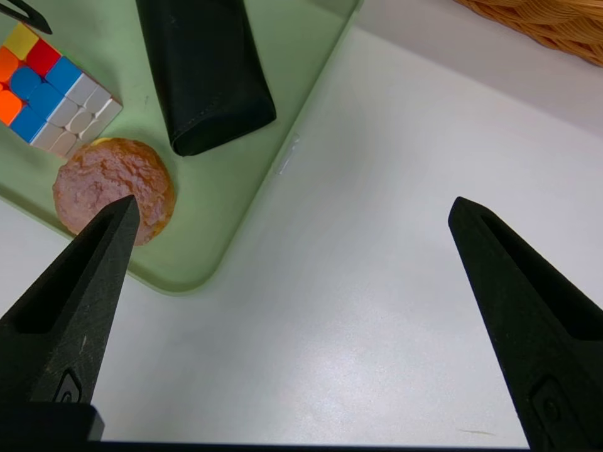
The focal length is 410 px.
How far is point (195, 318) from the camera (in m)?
0.287
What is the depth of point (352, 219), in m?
0.278
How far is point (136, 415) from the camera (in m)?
0.289
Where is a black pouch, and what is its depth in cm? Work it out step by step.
Location: (217, 104)
Edges: (154, 80), (256, 52)
Size in pixels = sqrt((256 - 154)^2 + (80 - 52)^2) = 106 px
True size: about 6.9 cm
Depth = focal length * true size / size in pixels = 410 * 6.9 / 106 = 26.7 cm
